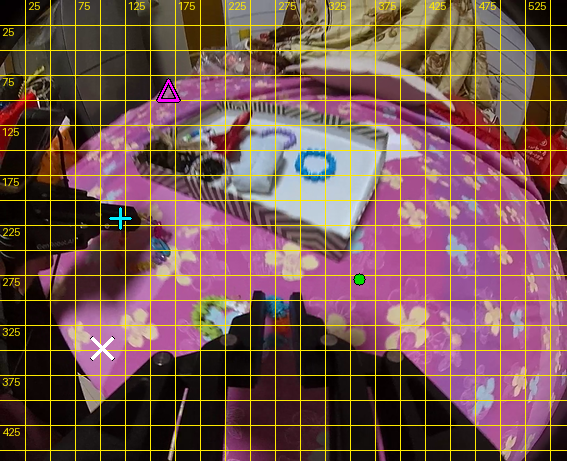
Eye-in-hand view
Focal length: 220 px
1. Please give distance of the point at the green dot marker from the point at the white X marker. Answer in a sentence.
They're about 25.6 cm apart.
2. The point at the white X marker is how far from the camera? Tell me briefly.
Close to 14.4 cm.
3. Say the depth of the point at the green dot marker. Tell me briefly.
Somewhere near 17.8 cm.
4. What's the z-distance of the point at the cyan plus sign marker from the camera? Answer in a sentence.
It's 16.7 cm away.
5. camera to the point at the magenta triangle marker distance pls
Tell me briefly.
61.0 cm, roughly.
